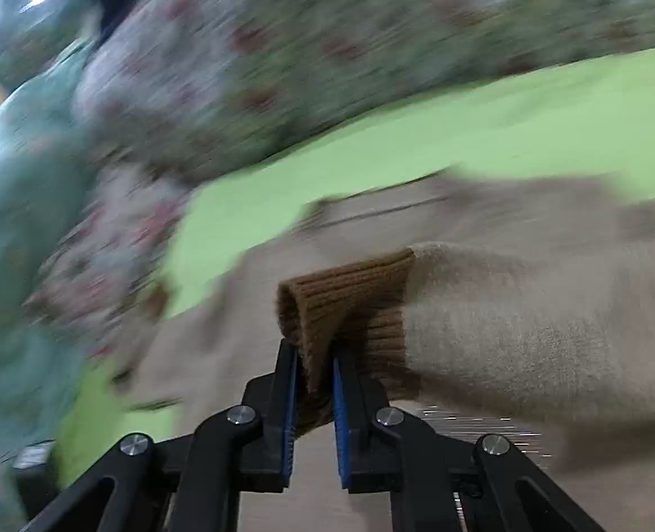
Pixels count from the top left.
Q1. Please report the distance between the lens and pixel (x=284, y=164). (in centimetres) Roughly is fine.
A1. About 49 cm.

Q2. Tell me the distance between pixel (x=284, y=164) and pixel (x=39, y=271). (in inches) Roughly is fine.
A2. About 22 in.

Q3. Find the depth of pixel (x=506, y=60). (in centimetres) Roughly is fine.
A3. About 29 cm.

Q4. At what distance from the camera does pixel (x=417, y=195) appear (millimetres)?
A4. About 308 mm.

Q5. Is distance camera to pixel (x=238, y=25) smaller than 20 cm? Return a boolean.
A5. False

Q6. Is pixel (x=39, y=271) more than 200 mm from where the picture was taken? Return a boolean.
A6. True

